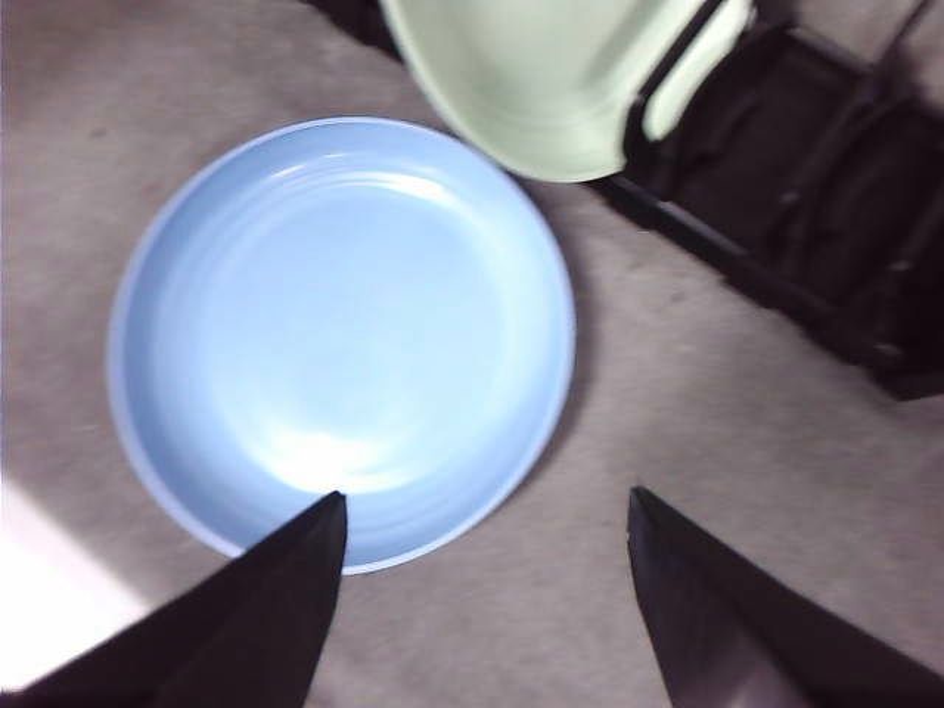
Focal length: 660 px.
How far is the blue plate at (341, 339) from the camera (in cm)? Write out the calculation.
Actual size ≈ 20.5 cm
Edge pixels: (114, 305), (571, 379)
Size in pixels = √((571 − 114)² + (379 − 305)²) = 463 px
Distance from the camera = focal length × actual size / size in pixels = 660 × 20.5 / 463 = 29.2 cm
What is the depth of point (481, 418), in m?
0.300
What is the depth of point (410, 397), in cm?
30.5
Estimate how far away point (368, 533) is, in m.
0.287
